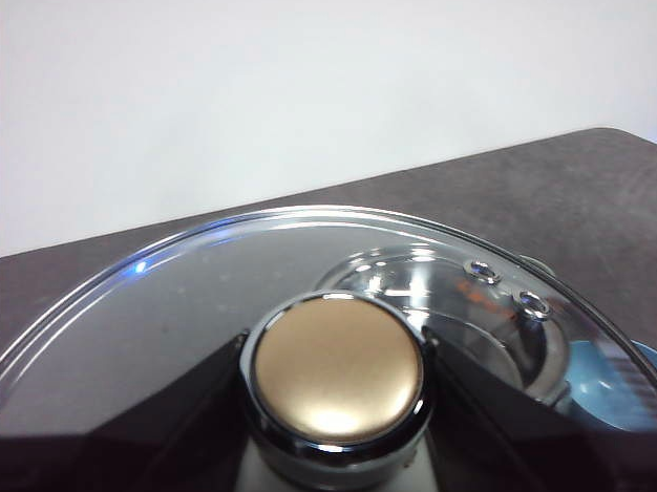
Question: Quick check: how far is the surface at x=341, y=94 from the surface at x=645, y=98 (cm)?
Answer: approximately 76.2 centimetres

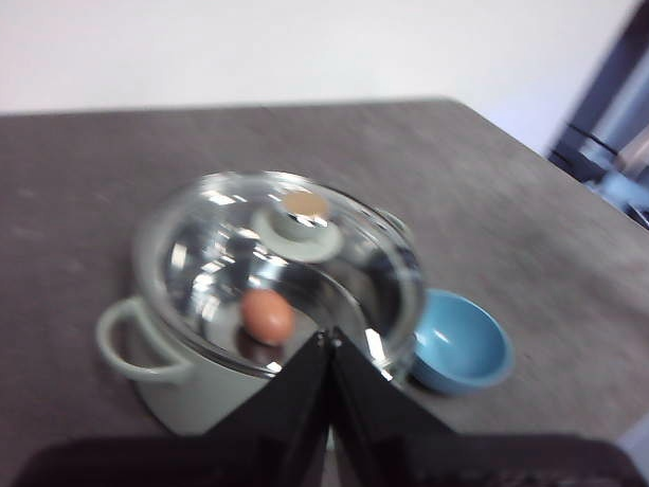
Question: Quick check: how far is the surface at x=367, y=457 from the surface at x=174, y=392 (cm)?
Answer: approximately 30.6 centimetres

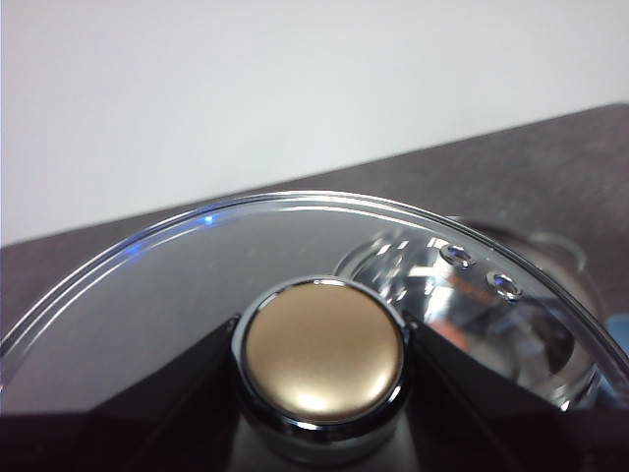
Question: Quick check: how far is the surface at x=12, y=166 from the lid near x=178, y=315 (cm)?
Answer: approximately 74.8 centimetres

